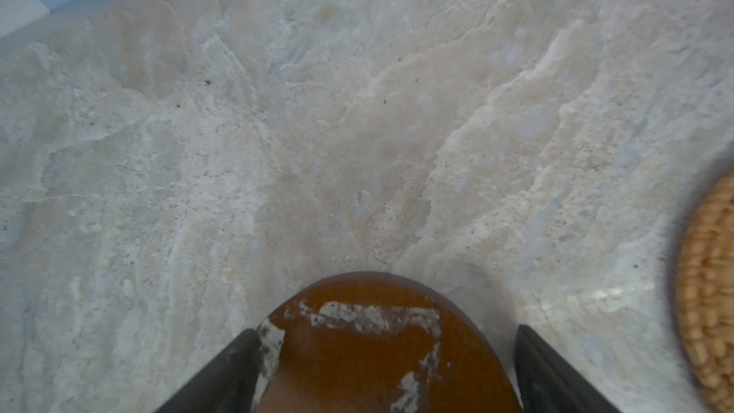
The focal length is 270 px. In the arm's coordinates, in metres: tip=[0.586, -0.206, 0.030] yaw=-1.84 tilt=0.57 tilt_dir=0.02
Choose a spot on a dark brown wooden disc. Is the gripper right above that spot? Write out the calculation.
Dark brown wooden disc: at (378, 358)
Going straight down, the gripper lands at: (379, 345)
Gap right in the picture ≈ 0.002 m
Gap up in the picture ≈ 0.003 m
Picture right, in the arm's axes = (cos(yaw), sin(yaw)) = (cos(-1.84), sin(-1.84)) = (-0.266, -0.964)
Picture up, in the arm's axes = (-sin(yaw), cos(yaw)) = (0.964, -0.266)
Move = gap right × picture right + gap up × picture up = 0.002 × (-0.266, -0.964) + 0.003 × (0.964, -0.266) = (0.002, -0.003) m
Goal = tip + move = (0.586, -0.206) + (0.002, -0.003) = (0.588, -0.209) m
Length of the move = √(0.002² + (-0.003)²) = 0.004 m
Lined up (within 0.02 m)? 0.004 < 0.02, so yes
